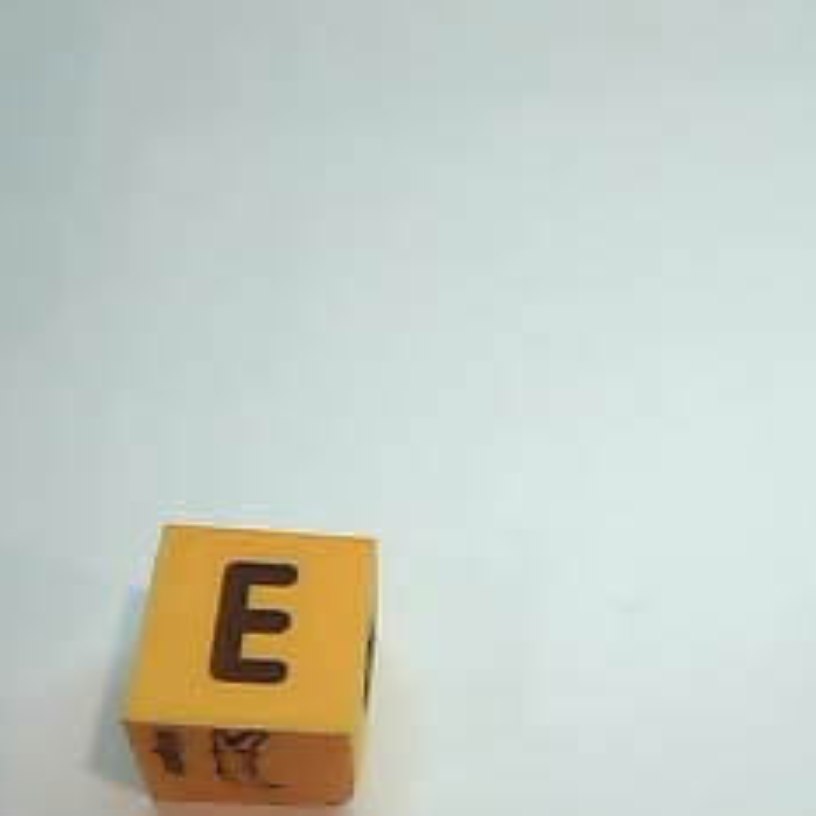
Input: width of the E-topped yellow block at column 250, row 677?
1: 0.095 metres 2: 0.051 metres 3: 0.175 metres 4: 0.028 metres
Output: 2
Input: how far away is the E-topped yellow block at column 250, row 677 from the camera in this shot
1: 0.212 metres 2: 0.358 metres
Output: 2
